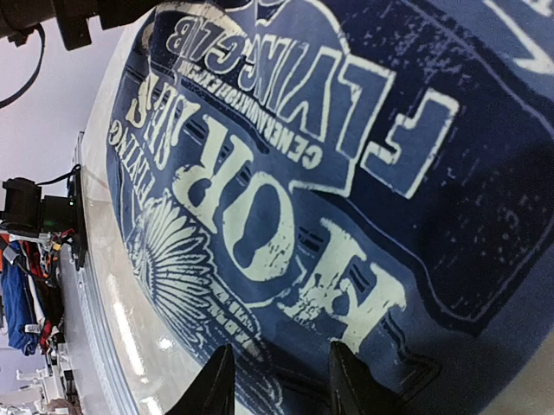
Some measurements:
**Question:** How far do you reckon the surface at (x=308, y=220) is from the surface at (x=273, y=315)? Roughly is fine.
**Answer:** about 0.04 m

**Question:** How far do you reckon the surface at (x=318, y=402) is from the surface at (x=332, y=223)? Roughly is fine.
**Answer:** about 0.06 m

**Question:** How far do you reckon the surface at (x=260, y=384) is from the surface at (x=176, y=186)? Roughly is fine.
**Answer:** about 0.09 m

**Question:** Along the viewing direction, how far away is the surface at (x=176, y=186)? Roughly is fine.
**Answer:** about 0.13 m

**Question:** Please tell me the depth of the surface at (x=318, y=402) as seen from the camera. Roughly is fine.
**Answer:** about 0.09 m

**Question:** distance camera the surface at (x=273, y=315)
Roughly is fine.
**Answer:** about 0.10 m

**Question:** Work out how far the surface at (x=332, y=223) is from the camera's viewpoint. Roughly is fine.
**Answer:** about 0.08 m

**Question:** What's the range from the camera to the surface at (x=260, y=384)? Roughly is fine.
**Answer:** about 0.10 m

